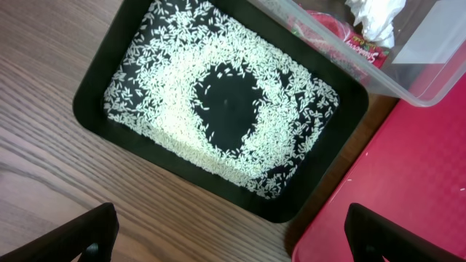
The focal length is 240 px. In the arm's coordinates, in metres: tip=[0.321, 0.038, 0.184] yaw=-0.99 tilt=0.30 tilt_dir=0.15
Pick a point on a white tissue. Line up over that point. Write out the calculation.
White tissue: at (374, 12)
Going straight down, the gripper lands at: (212, 129)
Gap right in the image ≈ 0.169 m
Gap up in the image ≈ 0.130 m
Image right, in the arm's axes = (cos(yaw), sin(yaw)) = (cos(-0.99), sin(-0.99)) = (0.549, -0.836)
Image up, in the arm's axes = (-sin(yaw), cos(yaw)) = (0.836, 0.549)
Move = gap right × image right + gap up × image up = 0.169 × (0.549, -0.836) + 0.130 × (0.836, 0.549) = (0.201, -0.070) m
Target = tip + move = (0.321, 0.038) + (0.201, -0.070) = (0.522, -0.032) m
Distance to move = √(0.201² + (-0.070)²) = 0.213 m
Lined up before moving (within 0.02 m)? 0.213 ≥ 0.02, so no
